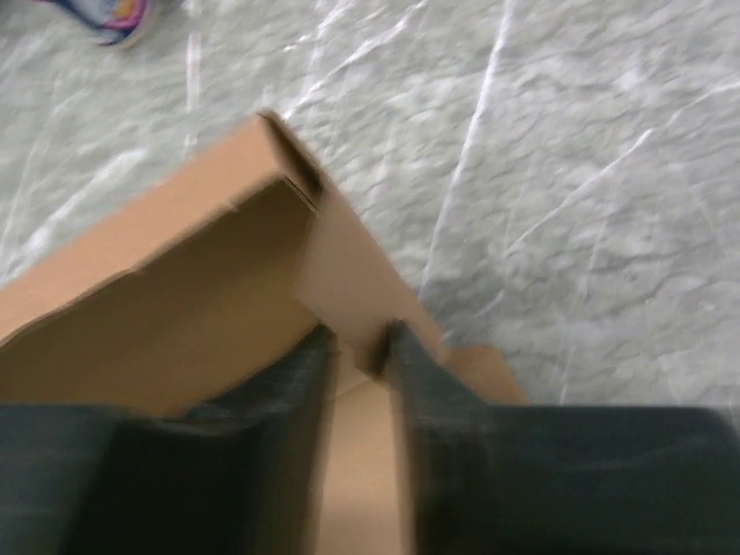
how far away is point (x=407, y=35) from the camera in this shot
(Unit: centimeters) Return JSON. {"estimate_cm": 26.2}
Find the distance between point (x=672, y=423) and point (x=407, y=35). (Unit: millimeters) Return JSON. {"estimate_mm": 273}
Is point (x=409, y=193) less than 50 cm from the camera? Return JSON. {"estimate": true}
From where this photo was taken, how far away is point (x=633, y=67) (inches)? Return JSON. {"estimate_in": 8.9}
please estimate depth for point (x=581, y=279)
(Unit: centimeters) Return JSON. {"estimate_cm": 21.1}
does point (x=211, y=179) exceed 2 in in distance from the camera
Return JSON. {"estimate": true}
